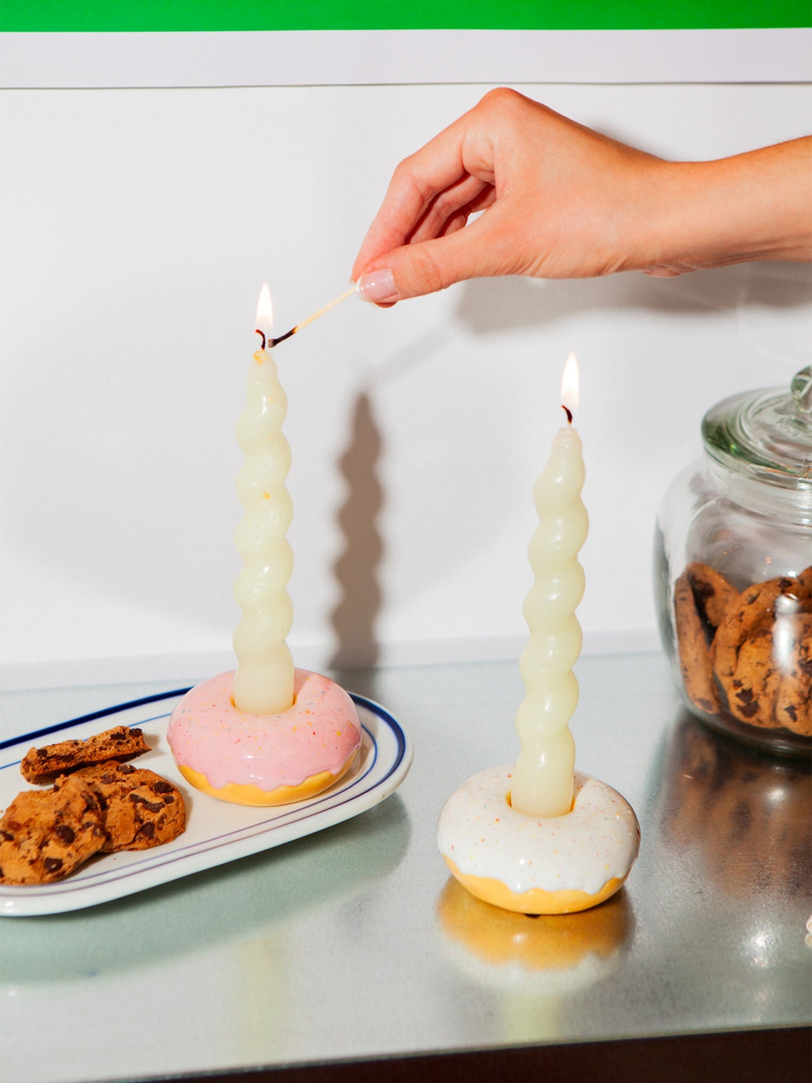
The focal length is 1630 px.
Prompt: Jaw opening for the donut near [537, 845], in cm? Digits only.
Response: 8.2

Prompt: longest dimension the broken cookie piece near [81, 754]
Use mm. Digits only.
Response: 59

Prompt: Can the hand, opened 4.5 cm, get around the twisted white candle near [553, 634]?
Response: yes

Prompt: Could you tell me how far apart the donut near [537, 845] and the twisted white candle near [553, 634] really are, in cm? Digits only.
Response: 8.6

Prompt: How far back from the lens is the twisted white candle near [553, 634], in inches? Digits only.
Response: 26.1

